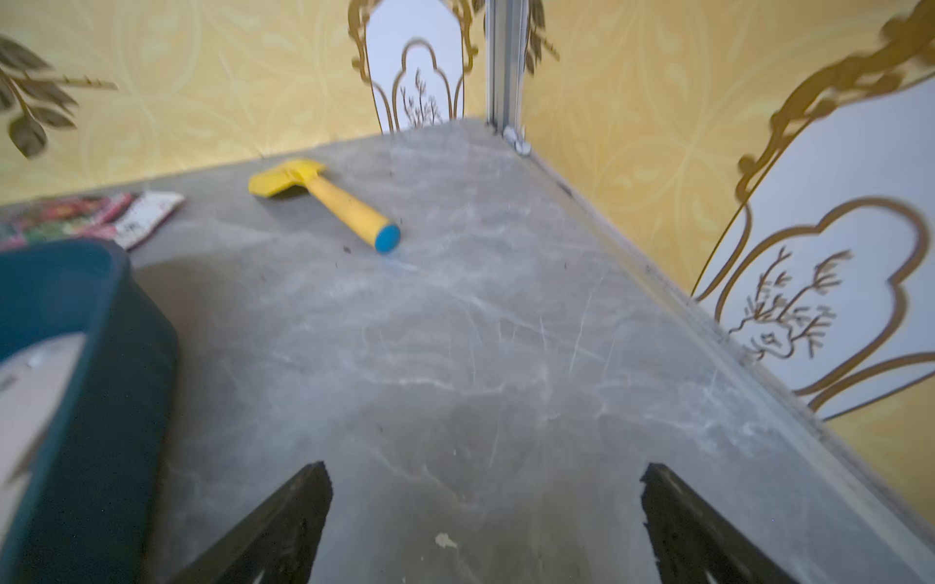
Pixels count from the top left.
To center on the dark teal bin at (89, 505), the arm must translate left.
Looking through the wrist camera, the vertical separation between the gripper's forward line and the dark teal bin is 2.9 centimeters down.
The axial distance from the jaws to the dark teal bin is 1.0 centimeters.
